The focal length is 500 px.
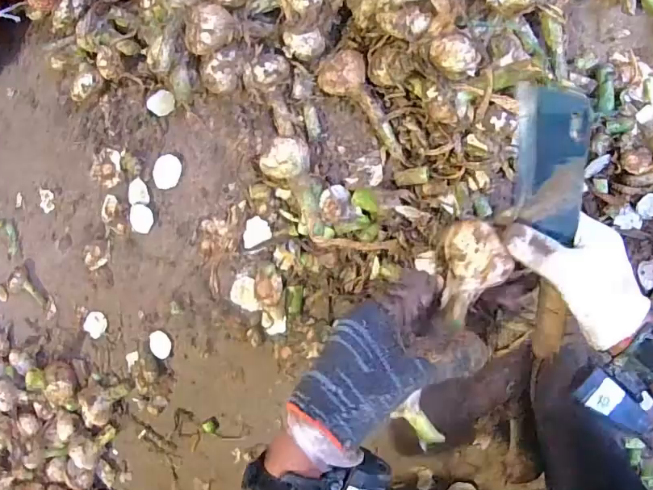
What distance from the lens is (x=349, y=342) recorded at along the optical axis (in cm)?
32.6

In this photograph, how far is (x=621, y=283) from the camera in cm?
31.9

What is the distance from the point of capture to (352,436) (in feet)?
1.006

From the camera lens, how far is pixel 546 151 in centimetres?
32.0

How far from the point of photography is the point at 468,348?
0.307m

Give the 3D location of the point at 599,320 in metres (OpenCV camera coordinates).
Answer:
(0.201, 0.051, 0.326)

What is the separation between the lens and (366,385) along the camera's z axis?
0.305m

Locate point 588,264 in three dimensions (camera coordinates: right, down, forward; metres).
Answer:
(0.190, 0.009, 0.328)

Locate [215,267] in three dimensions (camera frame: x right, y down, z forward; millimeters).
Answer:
(-141, 25, 617)

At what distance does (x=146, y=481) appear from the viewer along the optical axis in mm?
728

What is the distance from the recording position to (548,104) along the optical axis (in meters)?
0.304

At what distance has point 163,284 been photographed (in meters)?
0.643
